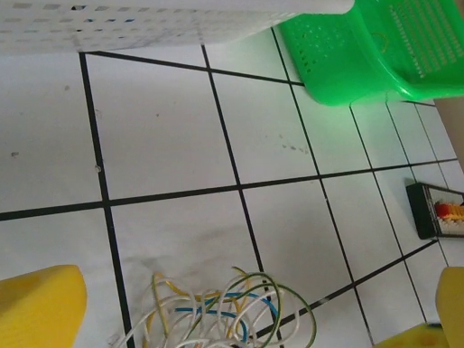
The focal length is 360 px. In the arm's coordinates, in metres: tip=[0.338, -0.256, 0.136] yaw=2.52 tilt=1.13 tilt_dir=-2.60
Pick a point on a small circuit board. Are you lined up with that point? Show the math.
Small circuit board: pixel (443, 214)
Spot straight below the gripper: (94, 316)
Error right in the picture ~ 0.380 m
Error up in the picture ~ 0.136 m
Picture right, in the arm's axes = (cos(yaw), sin(yaw)) = (cos(2.52), sin(2.52)) = (-0.813, 0.582)
Picture up, in the arm's axes = (-sin(yaw), cos(yaw)) = (-0.582, -0.813)
Move = error right * picture right + error up * picture up = 0.380 * (-0.813, 0.582) + 0.136 * (-0.582, -0.813) = (-0.388, 0.111) m
Goal = tip + move = (0.338, -0.256) + (-0.388, 0.111) = (-0.050, -0.145) m
Length of the move = sqrt((-0.388)**2 + 0.111**2) = 0.404 m
Lined up (within 0.02 m)? 0.404 >= 0.02, so no
